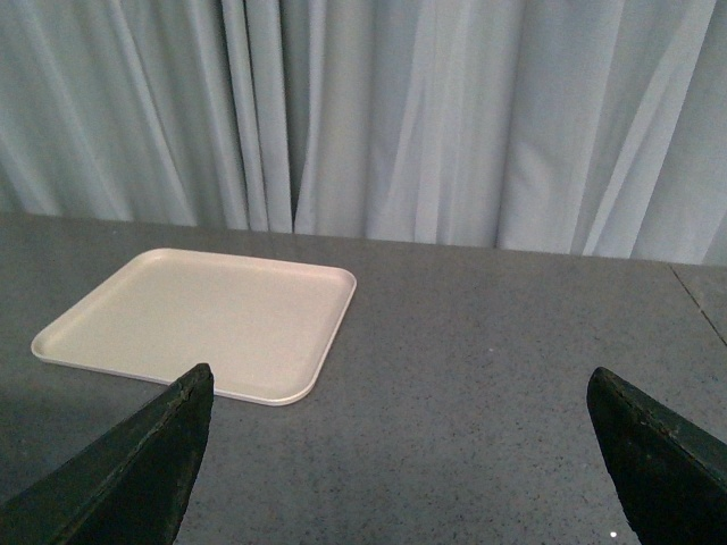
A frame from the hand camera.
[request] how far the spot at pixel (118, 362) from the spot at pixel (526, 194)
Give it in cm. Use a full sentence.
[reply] A straight line from the spot at pixel (118, 362) to the spot at pixel (526, 194) would be 51.6 centimetres long.
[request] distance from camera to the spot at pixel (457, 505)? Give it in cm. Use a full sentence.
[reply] Seen from the camera, the spot at pixel (457, 505) lies at a depth of 32.5 centimetres.
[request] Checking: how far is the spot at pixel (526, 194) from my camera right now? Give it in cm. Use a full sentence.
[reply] The range from the camera to the spot at pixel (526, 194) is 58.5 centimetres.
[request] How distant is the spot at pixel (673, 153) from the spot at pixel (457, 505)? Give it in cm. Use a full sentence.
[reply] Measured point to point, the spot at pixel (457, 505) and the spot at pixel (673, 153) are 47.0 centimetres apart.
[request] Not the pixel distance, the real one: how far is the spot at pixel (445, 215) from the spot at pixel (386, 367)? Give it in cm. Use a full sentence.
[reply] The straight-line distance between the spot at pixel (445, 215) and the spot at pixel (386, 367) is 27.9 centimetres.
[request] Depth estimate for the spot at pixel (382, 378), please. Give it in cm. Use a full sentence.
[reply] By my estimate, the spot at pixel (382, 378) is 43.5 centimetres from the camera.
